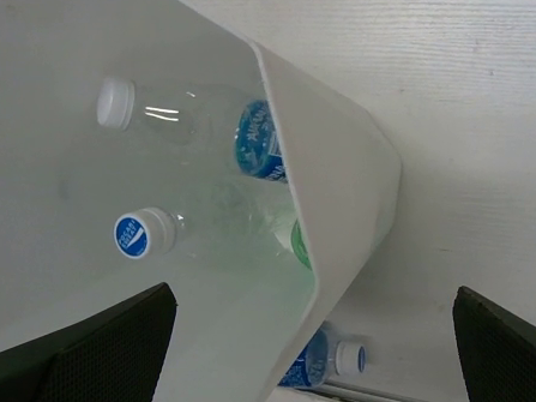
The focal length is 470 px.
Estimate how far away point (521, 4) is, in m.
0.38
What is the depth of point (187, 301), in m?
0.35
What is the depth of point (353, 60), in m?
0.43
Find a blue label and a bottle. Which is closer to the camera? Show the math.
Blue label: at (131, 234), depth ≈ 28.2 cm
Bottle: at (330, 354), depth ≈ 48.1 cm
Depths: 28.2 < 48.1
Answer: blue label
